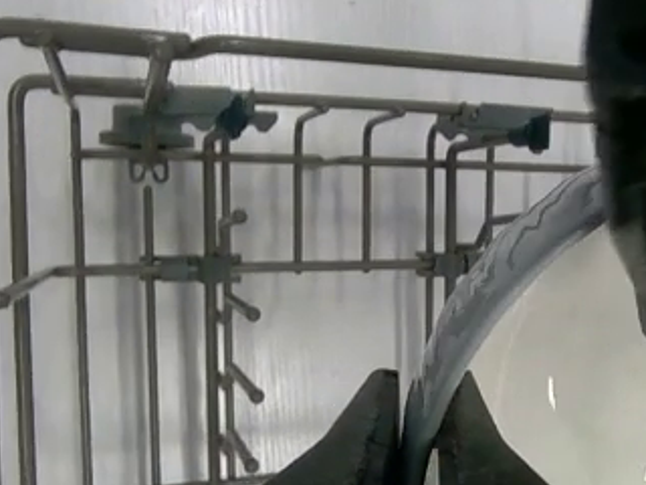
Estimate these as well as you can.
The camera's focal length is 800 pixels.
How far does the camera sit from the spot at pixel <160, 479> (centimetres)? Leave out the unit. 35.9
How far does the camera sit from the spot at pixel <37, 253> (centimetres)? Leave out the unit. 34.9
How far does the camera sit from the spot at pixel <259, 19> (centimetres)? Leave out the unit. 36.7
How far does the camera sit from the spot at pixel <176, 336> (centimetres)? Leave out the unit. 35.9
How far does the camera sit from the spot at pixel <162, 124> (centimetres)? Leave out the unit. 30.0
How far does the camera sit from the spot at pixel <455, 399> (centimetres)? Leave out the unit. 12.0
